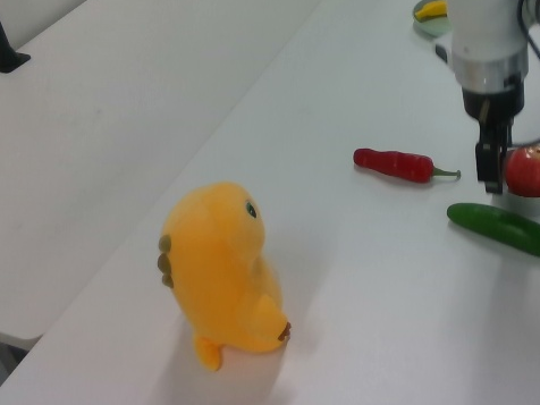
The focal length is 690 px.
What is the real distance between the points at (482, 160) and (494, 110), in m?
0.06
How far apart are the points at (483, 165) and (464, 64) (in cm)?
13.6
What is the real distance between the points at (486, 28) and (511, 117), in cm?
14.3
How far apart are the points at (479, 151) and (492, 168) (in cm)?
2.9
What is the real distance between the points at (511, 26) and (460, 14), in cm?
5.8
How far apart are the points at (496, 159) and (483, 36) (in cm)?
16.4
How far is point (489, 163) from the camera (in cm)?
85.3
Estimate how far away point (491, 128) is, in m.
0.86
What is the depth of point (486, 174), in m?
0.88
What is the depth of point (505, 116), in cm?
84.2
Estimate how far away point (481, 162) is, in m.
0.86
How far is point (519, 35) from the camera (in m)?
0.78
